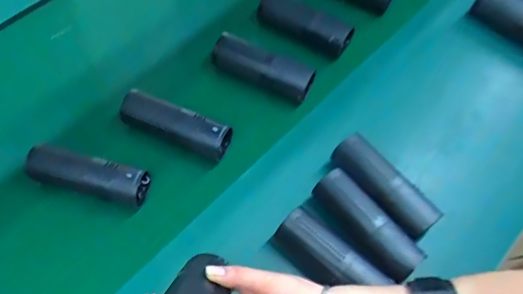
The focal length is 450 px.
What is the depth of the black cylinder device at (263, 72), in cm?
72.4
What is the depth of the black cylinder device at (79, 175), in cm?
62.4
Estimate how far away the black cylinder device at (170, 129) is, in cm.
66.6
